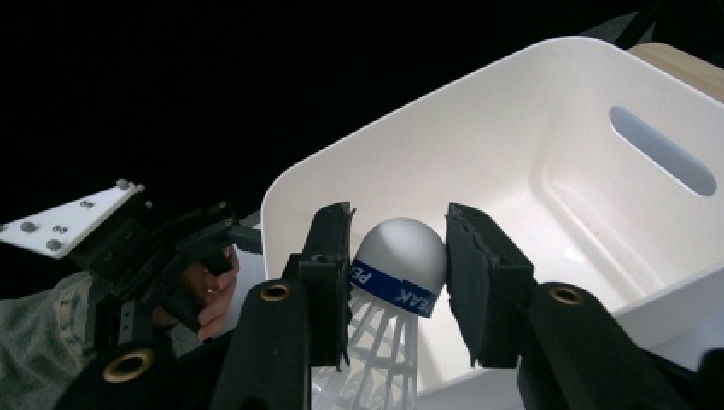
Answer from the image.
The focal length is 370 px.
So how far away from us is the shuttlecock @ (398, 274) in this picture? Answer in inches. 3
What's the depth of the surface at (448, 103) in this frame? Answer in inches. 11
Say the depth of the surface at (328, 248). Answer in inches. 3
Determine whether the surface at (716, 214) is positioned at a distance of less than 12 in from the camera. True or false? True.
